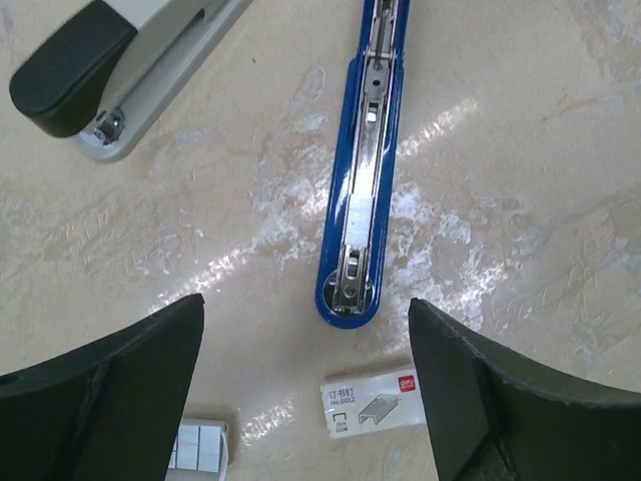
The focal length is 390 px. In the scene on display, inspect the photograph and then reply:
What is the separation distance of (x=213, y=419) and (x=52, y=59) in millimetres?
203

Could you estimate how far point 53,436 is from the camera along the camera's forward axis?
6.5 centimetres

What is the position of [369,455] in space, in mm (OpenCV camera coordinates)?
(24, 123, 225)

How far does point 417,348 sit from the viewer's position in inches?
5.39

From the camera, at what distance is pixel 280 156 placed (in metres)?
0.229

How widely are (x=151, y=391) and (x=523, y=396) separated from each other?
3.51 inches

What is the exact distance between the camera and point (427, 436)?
0.224 m

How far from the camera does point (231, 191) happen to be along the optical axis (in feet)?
0.754

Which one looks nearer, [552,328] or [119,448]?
[119,448]

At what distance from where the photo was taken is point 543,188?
8.78 inches

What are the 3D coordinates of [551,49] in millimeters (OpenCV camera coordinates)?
(130, -112, 223)

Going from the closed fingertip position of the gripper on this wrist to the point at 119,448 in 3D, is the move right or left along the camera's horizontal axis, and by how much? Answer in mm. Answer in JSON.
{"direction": "left", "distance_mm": 39}

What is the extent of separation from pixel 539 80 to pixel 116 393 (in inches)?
9.96

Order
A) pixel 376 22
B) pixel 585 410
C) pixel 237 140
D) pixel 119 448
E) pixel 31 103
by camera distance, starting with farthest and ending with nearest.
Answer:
pixel 237 140 > pixel 376 22 > pixel 31 103 > pixel 119 448 > pixel 585 410

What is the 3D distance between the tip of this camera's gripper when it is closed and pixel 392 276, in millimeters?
90

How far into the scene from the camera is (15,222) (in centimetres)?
23.4

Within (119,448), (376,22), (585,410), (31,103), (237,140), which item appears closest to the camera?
(585,410)

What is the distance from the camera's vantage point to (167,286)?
0.757 feet

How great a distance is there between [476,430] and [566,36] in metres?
0.237

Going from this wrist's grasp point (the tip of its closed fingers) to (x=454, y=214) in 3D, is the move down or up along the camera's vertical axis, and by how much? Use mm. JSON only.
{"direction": "up", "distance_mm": 41}

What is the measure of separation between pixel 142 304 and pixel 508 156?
231mm

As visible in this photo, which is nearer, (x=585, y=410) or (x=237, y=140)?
(x=585, y=410)

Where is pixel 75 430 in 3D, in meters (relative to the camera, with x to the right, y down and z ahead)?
(-0.046, 0.034, 0.071)

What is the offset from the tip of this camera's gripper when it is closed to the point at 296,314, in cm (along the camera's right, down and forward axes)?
(-0.9, 1.7, 8.0)

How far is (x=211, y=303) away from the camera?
0.230 meters

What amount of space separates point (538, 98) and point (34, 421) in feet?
0.851

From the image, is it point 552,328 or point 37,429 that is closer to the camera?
point 37,429
